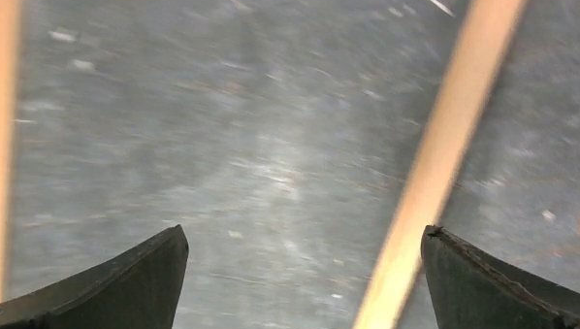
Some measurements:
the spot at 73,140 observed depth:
12.4 inches.
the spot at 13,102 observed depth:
12.8 inches.
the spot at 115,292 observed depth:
3.7 inches.
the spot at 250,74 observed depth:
10.3 inches.
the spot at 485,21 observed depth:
8.4 inches.
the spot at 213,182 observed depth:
11.1 inches.
